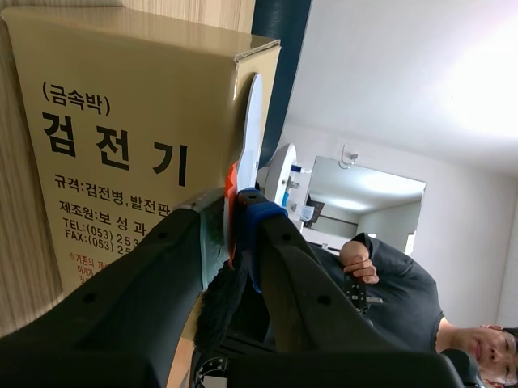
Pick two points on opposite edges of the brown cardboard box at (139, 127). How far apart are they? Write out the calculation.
True size ~ 12.8 cm
Edge pixels: (34, 151), (269, 99)
Size in the image = sqrt((269 - 34)**2 + (151 - 99)**2) = 241 px
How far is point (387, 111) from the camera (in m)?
2.16
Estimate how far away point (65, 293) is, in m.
0.22
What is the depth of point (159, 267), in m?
0.07
